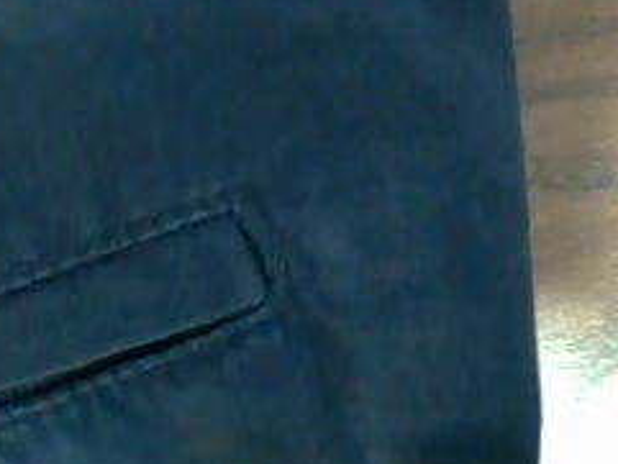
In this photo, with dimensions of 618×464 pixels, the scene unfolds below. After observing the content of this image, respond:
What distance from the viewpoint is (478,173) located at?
0.12 m

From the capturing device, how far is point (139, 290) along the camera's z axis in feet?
0.39

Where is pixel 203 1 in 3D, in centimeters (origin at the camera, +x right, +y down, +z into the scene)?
(-1.4, -3.1, 11.2)

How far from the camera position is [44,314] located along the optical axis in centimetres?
11.9

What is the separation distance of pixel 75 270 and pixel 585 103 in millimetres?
76

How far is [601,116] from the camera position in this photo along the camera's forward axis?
0.388 feet

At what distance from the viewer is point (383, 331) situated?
0.389 ft

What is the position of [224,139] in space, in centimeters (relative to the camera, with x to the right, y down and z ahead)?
(-1.2, -1.3, 11.6)

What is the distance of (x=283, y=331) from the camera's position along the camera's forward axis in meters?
0.12

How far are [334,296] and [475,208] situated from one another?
23mm

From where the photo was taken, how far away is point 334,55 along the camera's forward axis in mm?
114

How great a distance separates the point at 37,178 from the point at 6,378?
3.0 cm

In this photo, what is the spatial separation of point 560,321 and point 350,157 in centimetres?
4.1

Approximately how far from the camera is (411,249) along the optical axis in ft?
0.39

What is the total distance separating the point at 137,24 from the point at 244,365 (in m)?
0.05

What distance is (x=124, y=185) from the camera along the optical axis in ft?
0.38

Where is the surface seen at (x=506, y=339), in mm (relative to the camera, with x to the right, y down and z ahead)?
(28, 15, 120)

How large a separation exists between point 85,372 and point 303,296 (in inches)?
1.32
